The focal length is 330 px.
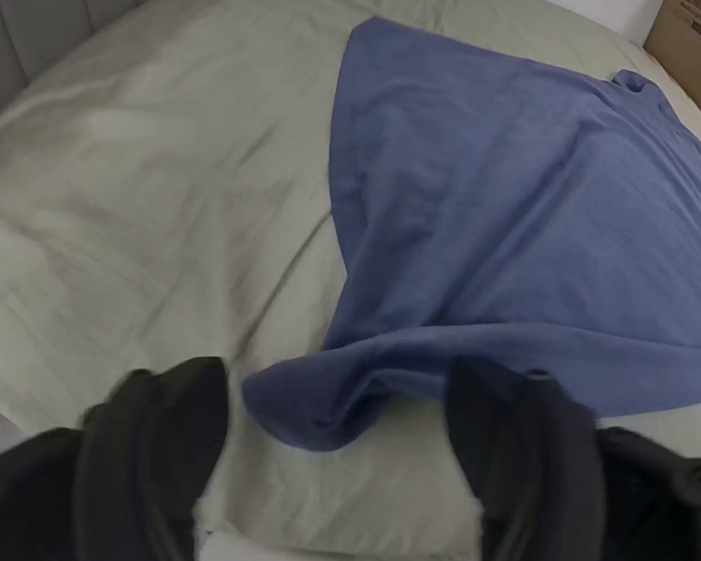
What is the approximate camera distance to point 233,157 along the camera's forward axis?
218mm

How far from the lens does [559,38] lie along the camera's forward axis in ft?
1.51

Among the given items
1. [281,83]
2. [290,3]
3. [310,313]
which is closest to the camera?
[310,313]

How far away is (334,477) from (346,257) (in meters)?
0.11

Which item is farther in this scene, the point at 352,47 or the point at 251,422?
the point at 352,47

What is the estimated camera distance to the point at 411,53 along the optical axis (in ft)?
1.06

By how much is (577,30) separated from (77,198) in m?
1.02

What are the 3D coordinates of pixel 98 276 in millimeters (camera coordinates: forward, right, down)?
(162, -148, 4)

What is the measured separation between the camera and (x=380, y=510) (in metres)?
0.13

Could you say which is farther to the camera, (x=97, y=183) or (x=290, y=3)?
(x=290, y=3)

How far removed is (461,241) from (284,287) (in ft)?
0.35

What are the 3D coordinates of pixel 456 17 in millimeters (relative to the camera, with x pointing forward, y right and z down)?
(415, 184, -421)

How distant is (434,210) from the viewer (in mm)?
211

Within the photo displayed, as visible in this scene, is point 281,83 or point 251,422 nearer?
point 251,422

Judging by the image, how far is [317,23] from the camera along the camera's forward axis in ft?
1.15

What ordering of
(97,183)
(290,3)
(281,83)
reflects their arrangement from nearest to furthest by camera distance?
1. (97,183)
2. (281,83)
3. (290,3)

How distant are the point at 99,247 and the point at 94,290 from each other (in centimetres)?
3.2

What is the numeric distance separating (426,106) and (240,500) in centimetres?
32.0

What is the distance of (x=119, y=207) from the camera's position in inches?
7.37

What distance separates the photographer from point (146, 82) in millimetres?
261

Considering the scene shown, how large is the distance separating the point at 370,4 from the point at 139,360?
22.10 inches

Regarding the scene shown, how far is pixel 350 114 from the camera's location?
0.26 meters

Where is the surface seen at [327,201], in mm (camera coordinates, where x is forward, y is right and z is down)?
(207, -15, -50)
